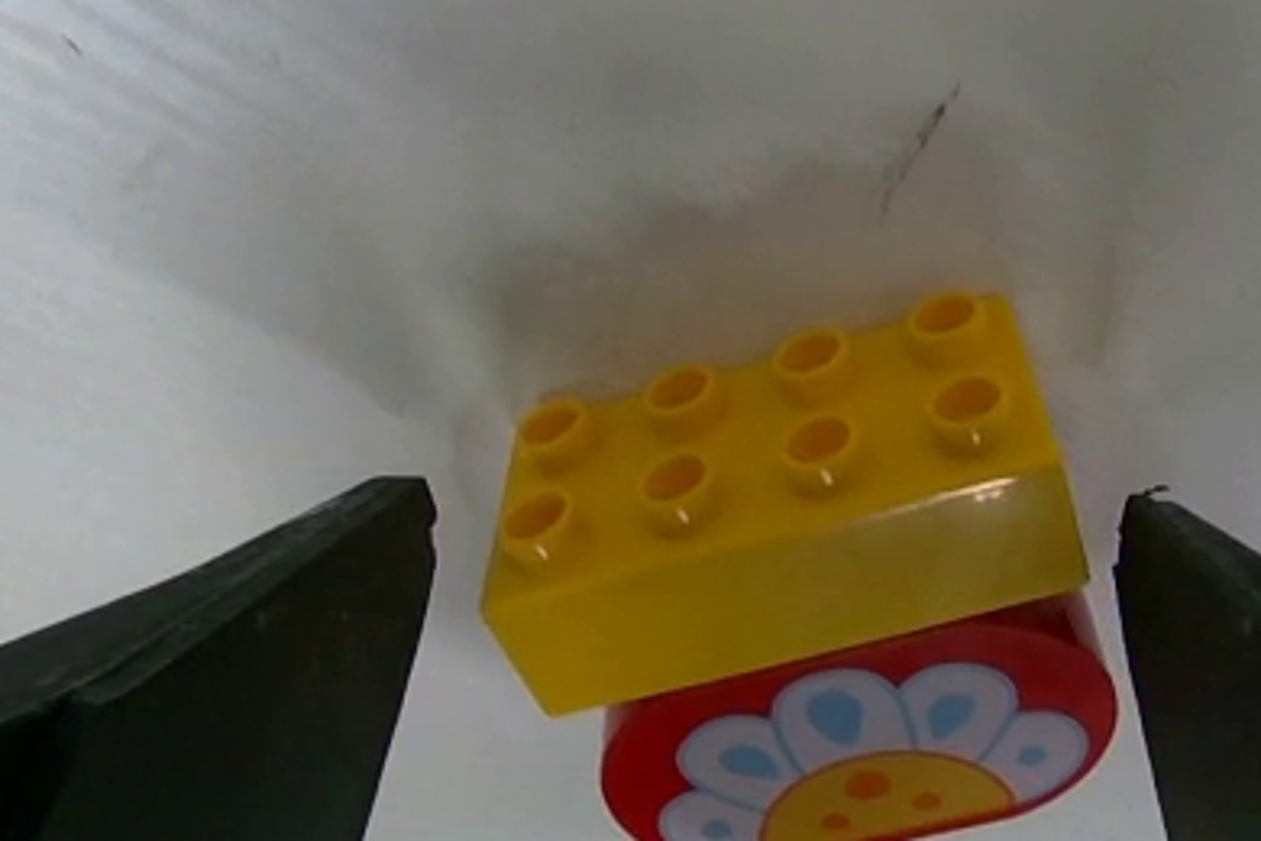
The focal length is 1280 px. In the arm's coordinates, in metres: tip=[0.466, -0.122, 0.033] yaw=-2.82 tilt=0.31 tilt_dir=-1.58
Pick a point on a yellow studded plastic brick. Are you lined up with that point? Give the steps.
Yellow studded plastic brick: pixel (851, 490)
Spot straight below the gripper: (766, 516)
Error right in the image ≈ 0.008 m
Error up in the image ≈ 0.014 m
Image right, in the arm's axes = (cos(yaw), sin(yaw)) = (cos(-2.82), sin(-2.82)) = (-0.949, -0.316)
Image up, in the arm's axes = (-sin(yaw), cos(yaw)) = (0.316, -0.949)
Move = error right × image right + error up × image up = 0.008 × (-0.949, -0.316) + 0.014 × (0.316, -0.949) = (-0.003, -0.016) m
New position = tip + move = (0.466, -0.122) + (-0.003, -0.016) = (0.463, -0.138) m
Distance to move = √((-0.003)² + (-0.016)²) = 0.016 m
Lined up (within 0.02 m)? 0.016 < 0.02, so yes
